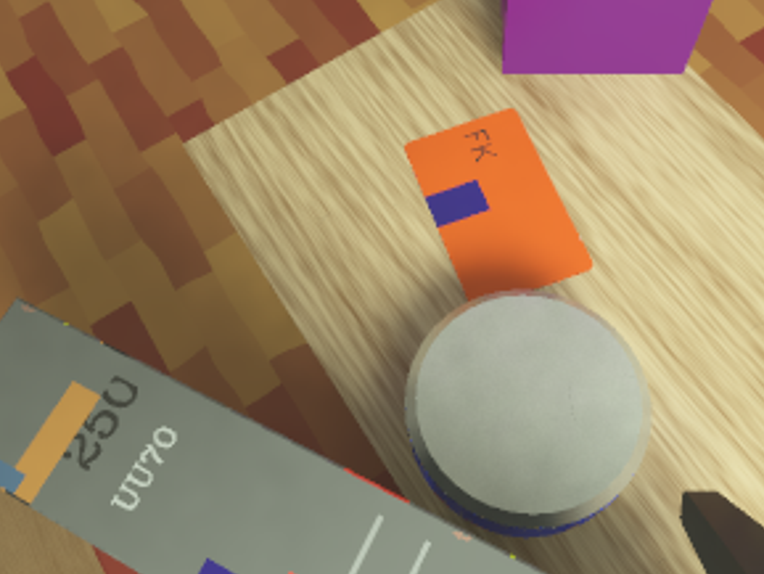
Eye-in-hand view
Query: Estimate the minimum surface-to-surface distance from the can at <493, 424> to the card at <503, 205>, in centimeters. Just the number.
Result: 0.7
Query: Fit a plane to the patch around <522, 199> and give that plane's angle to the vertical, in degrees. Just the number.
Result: 90
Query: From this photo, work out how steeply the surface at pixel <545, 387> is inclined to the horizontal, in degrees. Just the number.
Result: 0
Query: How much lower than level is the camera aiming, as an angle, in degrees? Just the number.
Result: 67
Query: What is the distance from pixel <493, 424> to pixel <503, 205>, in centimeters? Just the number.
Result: 10.9
